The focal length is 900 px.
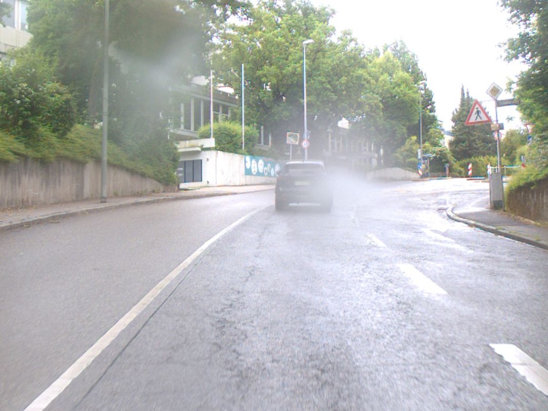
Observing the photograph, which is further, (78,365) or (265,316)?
(265,316)

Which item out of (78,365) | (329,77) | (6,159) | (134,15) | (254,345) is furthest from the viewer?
(329,77)

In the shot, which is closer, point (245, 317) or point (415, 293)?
point (245, 317)

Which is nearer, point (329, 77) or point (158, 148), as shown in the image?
point (158, 148)

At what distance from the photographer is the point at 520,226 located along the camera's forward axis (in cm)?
2158

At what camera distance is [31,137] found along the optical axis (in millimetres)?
28150

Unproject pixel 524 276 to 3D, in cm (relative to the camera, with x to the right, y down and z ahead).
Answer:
(348, 94, 1242)

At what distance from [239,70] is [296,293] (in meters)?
64.3

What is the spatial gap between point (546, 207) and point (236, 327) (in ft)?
49.5

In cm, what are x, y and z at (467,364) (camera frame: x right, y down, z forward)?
(151, 119, 705)

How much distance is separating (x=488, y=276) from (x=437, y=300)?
2335 mm

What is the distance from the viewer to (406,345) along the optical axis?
778cm

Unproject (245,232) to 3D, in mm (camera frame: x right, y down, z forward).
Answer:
(-637, 561, 19984)

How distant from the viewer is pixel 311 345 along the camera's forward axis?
761 cm

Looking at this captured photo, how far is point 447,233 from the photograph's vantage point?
65.8ft

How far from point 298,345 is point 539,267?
22.5ft

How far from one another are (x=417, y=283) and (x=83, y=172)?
2346 centimetres

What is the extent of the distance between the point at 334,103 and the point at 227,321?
68363 millimetres

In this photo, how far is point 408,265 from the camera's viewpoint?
13543mm

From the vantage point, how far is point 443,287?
444 inches

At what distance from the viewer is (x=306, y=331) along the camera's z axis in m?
8.27

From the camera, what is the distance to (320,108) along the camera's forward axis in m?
70.0

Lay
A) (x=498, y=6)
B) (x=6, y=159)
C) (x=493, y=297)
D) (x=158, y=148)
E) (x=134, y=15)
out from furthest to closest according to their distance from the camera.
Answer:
(x=158, y=148)
(x=134, y=15)
(x=6, y=159)
(x=498, y=6)
(x=493, y=297)
